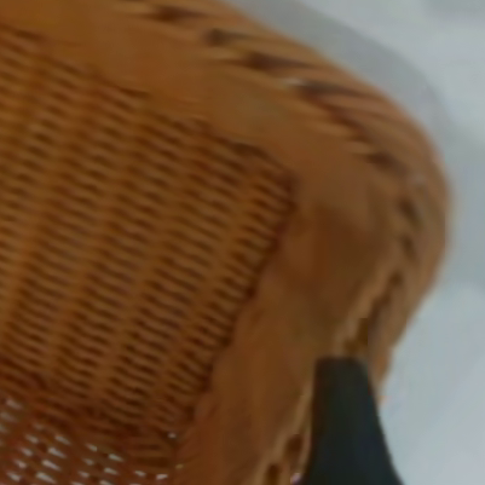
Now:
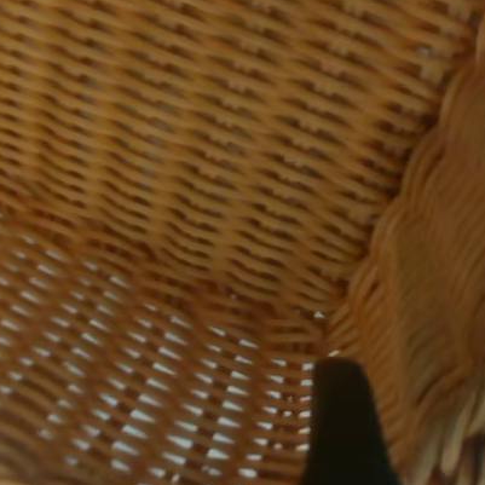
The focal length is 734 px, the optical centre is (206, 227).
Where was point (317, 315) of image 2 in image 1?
[170, 435]
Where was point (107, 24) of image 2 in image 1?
[25, 206]
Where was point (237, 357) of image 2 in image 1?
[106, 469]
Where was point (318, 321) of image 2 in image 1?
[171, 439]
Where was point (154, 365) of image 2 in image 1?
[37, 474]
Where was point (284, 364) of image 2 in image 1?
[143, 474]
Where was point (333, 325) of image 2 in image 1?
[181, 443]
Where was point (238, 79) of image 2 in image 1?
[121, 252]
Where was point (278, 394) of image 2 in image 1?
out of view
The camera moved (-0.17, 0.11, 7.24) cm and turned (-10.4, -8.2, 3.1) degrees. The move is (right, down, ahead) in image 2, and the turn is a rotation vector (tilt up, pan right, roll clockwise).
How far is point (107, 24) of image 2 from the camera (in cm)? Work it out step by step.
Match in image 1: (25, 206)
Lens distortion: small
Without the rotation = (25, 206) rotated by (10.4, 8.2, -3.1) degrees = (127, 80)
Shift in y = 80 - 24 = 56 px
Pixels from centre = 80 - 227 = -147 px
Depth = (focal length * move down - pixels from centre * move ahead) / shift = (734 * 0.11 - (-147) * 7.24) / 56 = (80.74 - (-1064.28)) / 56 = 1145.02 / 56 = 20.4 cm
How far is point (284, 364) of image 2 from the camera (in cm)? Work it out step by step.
Match in image 1: (143, 474)
Lens distortion: small
Without the rotation = (143, 474) rotated by (10.4, 8.2, -3.1) degrees = (258, 333)
Shift in y = 333 - 364 = -31 px
Pixels from centre = 333 - 227 = 106 px
Depth = (focal length * move down - pixels from centre * move ahead) / shift = (734 * 0.11 - 106 * 7.24) / (-31) = (80.74 - 767.44) / (-31) = -686.7 / (-31) = 22.2 cm
